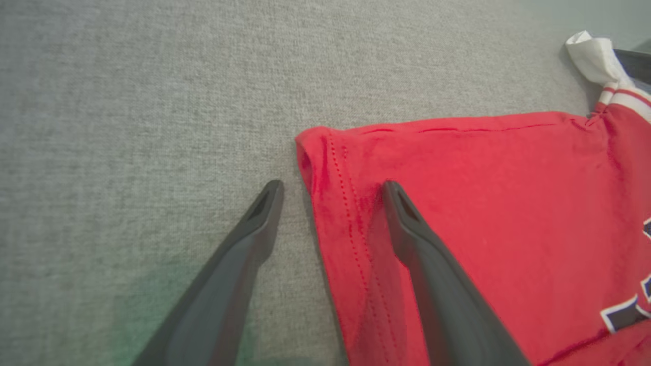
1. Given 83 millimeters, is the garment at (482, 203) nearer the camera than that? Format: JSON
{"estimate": false}
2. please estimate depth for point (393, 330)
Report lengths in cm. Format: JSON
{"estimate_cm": 8.9}
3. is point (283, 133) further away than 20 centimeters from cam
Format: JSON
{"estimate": false}
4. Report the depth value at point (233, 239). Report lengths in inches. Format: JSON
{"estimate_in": 2.9}
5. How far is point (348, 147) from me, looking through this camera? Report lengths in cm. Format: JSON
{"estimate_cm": 10.5}
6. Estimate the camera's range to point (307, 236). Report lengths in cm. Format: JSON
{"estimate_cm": 9.2}
